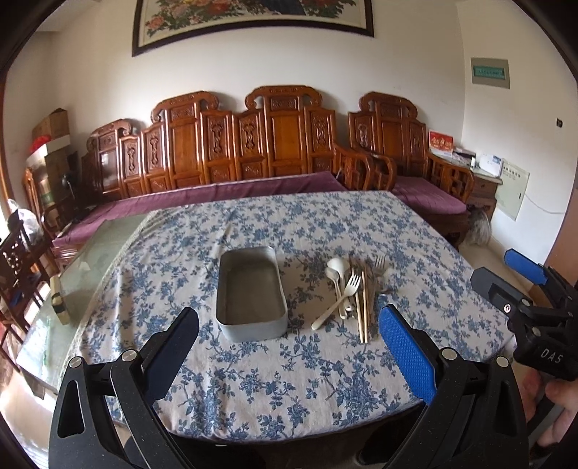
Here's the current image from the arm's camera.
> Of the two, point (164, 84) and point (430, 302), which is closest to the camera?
Point (430, 302)
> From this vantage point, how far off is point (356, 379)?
29.4 cm
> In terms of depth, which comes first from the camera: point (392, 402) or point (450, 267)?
Point (392, 402)
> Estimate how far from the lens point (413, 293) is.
43.6 cm
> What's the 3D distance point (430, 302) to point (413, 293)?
4.8 cm
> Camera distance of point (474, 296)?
39.9 cm
